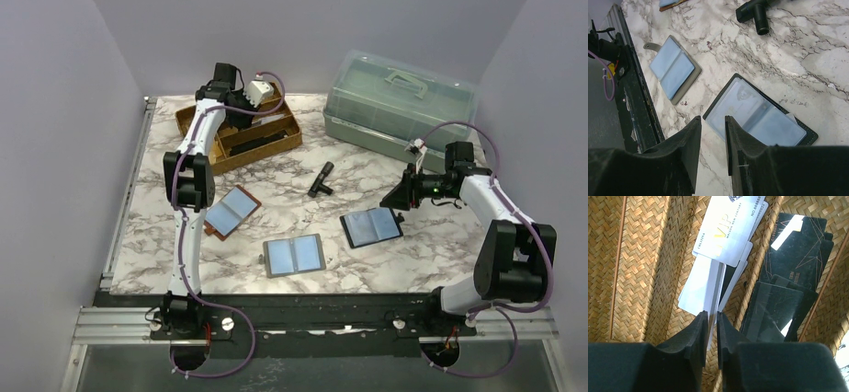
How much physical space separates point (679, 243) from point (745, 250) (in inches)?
2.85

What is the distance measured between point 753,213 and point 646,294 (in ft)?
0.536

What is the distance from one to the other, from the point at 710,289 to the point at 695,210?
0.297 feet

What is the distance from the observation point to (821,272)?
170 millimetres

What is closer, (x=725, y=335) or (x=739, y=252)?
(x=725, y=335)

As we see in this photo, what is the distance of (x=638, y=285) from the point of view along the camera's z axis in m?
0.210

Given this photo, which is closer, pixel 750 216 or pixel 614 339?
pixel 750 216

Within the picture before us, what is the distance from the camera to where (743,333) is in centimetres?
19.5

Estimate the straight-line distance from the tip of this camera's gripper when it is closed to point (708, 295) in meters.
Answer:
0.048

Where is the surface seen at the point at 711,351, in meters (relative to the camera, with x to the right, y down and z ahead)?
(-0.011, 0.073, 0.214)

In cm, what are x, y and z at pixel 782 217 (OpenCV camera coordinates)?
(6.5, -8.2, 16.6)

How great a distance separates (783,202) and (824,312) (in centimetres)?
12.1

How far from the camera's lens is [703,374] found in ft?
0.726

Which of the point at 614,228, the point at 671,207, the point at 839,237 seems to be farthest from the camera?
the point at 614,228

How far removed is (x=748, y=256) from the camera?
179mm

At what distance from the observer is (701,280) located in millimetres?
192

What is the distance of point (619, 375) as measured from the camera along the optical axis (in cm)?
3.0

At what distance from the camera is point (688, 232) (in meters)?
0.182

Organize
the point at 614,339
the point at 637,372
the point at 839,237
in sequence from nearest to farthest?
the point at 637,372 < the point at 839,237 < the point at 614,339

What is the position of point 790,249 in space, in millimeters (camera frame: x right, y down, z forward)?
(76, -50, 170)

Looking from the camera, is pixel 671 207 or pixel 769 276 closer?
pixel 671 207

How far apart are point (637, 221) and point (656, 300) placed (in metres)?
0.105

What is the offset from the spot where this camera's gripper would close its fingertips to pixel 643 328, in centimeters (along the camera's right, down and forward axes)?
(-6.6, 1.2, 0.2)

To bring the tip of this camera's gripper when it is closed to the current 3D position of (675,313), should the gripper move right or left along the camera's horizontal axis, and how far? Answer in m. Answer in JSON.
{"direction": "left", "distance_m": 0.052}

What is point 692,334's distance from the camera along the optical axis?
0.091m

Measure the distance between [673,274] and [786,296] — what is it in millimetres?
130

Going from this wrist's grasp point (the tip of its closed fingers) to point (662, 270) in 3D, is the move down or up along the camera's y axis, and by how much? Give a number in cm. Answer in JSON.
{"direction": "up", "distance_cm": 4.4}
